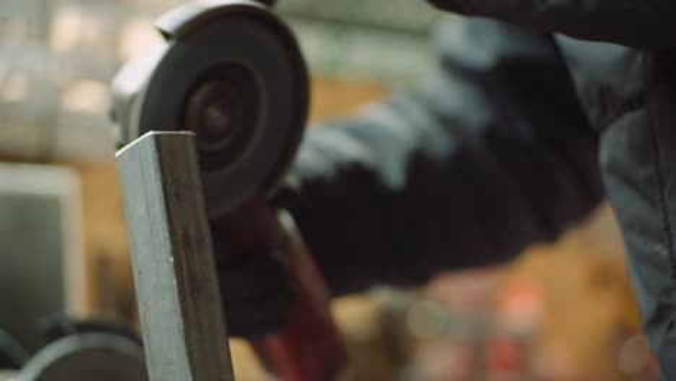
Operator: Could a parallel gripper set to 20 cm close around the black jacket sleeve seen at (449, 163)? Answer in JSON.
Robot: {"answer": true}
